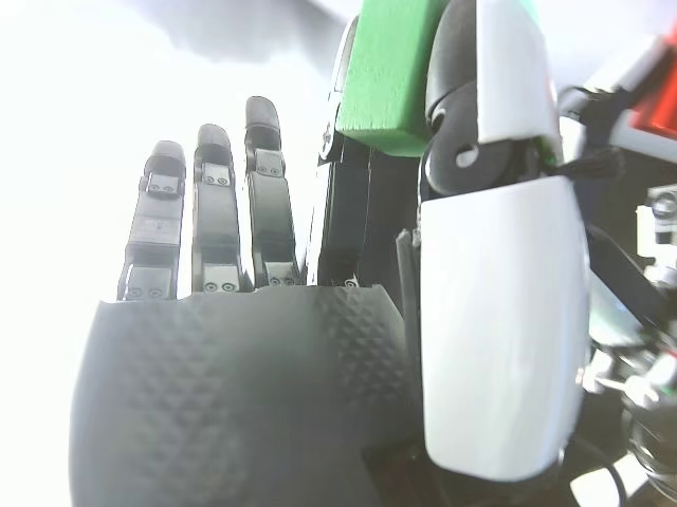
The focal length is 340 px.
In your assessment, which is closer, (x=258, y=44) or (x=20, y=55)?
(x=20, y=55)

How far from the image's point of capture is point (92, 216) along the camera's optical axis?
320 mm

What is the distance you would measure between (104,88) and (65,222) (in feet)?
0.423

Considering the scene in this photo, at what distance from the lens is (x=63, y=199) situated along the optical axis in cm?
30.0

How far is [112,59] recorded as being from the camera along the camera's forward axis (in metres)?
0.277

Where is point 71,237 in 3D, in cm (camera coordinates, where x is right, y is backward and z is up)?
(-26.1, -31.6, 3.4)

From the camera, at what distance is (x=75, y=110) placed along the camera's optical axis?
27.7cm

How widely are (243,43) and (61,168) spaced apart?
0.212 metres

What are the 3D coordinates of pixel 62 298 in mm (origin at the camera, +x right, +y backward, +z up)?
(-281, -329, -27)

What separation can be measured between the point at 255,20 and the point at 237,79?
2.39 inches

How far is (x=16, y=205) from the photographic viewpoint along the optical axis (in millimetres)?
280

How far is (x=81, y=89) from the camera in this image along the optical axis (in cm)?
27.3

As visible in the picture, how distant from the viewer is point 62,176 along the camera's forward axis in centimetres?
29.2

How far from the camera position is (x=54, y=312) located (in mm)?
327

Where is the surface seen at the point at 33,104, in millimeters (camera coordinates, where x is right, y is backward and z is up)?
(-251, -257, 138)

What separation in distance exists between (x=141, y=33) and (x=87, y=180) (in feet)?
0.461

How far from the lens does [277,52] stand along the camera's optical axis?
35.8 cm

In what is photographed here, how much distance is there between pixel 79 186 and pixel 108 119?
0.221 feet

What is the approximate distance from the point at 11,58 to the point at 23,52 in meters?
0.010
